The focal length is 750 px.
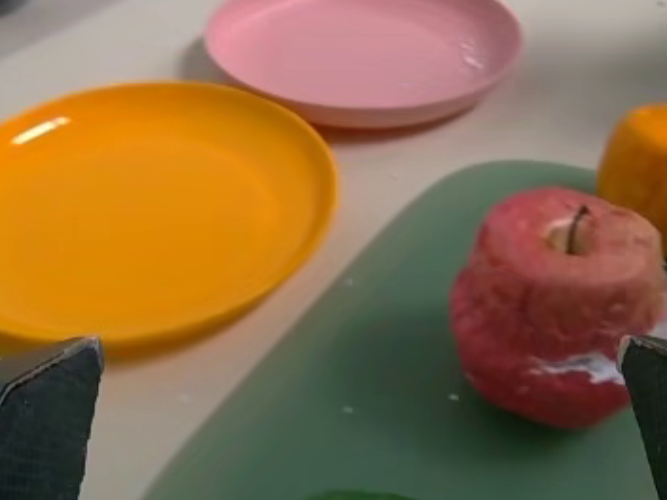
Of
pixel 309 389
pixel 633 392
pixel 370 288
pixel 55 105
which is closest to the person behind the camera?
pixel 633 392

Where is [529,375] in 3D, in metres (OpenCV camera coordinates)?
(0.062, 0.040, 0.238)

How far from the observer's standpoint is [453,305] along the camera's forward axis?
0.833ft

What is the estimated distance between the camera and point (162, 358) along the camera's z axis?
0.971 feet

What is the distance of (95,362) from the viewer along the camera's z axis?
0.313ft

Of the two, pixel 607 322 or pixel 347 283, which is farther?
pixel 347 283

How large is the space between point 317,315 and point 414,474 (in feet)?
0.279

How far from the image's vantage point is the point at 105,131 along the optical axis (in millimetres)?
410

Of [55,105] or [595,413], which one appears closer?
[595,413]

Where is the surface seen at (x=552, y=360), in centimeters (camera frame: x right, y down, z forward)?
(6.8, 3.5, 23.5)

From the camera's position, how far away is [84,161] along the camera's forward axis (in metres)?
0.394

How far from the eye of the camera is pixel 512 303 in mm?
235

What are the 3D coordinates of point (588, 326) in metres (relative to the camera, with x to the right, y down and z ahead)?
(0.077, 0.024, 0.230)

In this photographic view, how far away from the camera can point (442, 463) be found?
0.255 meters

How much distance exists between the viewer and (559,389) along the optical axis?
23.7 centimetres

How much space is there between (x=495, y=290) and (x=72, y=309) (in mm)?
175

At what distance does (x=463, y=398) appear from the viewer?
276 mm

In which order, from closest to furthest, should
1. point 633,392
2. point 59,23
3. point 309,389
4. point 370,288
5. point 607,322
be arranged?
1. point 633,392
2. point 607,322
3. point 309,389
4. point 370,288
5. point 59,23

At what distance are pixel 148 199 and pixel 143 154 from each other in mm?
41

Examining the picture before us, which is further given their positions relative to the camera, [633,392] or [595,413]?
[595,413]

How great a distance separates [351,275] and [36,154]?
7.35 inches

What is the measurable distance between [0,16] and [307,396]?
42.4 cm

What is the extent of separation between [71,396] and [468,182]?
31.5 centimetres
